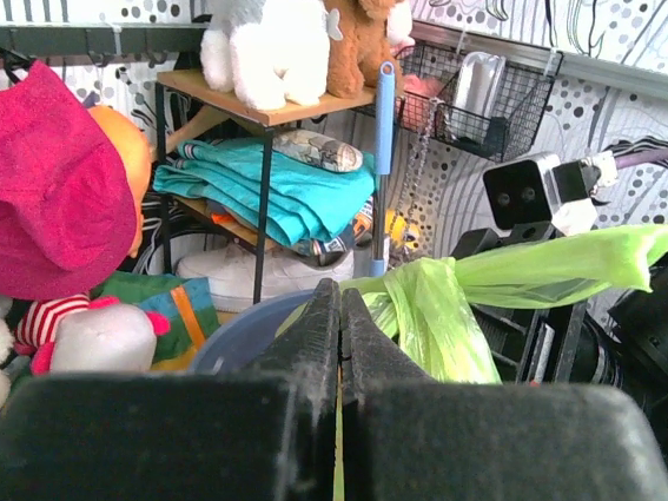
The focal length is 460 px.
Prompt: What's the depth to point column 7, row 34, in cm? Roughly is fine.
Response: 45 cm from the camera.

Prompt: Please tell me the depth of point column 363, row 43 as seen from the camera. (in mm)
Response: The depth is 602 mm.

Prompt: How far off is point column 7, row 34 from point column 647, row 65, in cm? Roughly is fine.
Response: Roughly 79 cm in a straight line.

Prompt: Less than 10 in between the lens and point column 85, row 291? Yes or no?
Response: no

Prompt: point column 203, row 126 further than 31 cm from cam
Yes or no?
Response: yes

